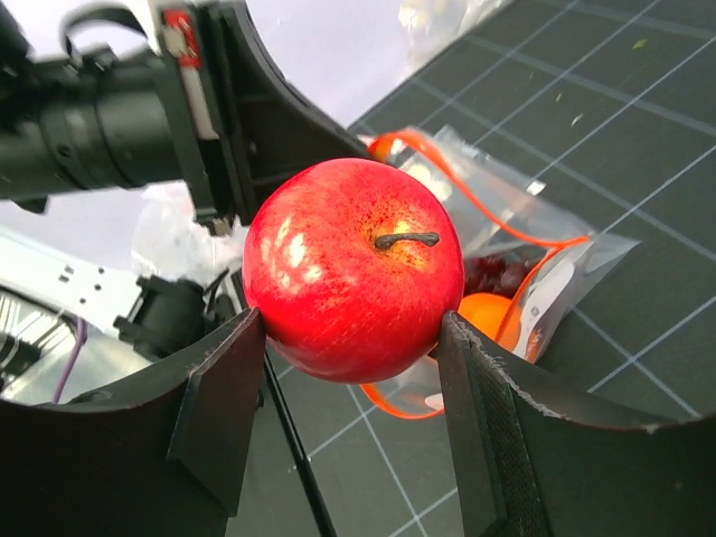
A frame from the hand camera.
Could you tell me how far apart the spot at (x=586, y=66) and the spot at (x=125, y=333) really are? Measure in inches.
Approx. 24.1 inches
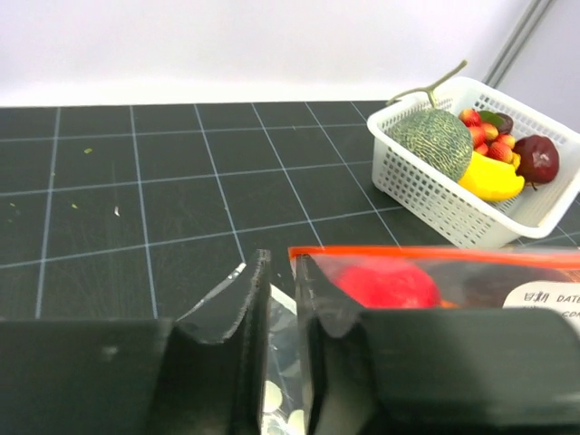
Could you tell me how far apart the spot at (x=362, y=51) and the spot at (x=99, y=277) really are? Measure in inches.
Approx. 23.9 inches
